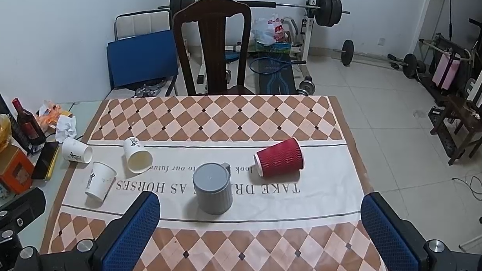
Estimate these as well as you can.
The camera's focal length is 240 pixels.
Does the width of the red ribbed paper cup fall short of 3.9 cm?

No

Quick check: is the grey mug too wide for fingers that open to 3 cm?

Yes

